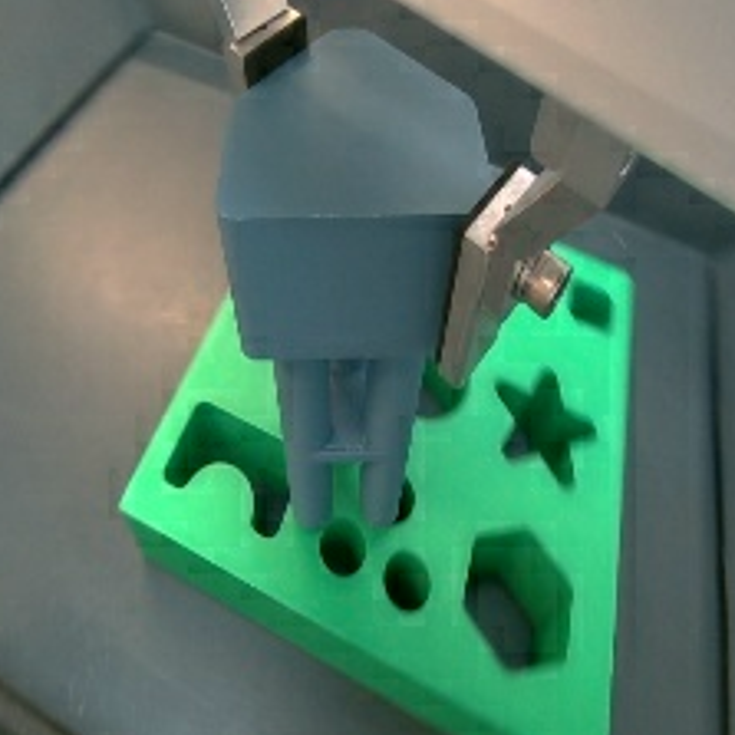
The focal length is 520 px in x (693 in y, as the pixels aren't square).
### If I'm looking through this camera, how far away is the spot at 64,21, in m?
About 0.435 metres

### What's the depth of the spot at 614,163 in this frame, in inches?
About 3.7 inches

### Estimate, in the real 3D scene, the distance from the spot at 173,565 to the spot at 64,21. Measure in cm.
About 39.2 centimetres

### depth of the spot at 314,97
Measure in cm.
About 14.2 centimetres

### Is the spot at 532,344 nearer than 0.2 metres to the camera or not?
No

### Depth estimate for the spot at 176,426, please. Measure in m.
About 0.257 metres

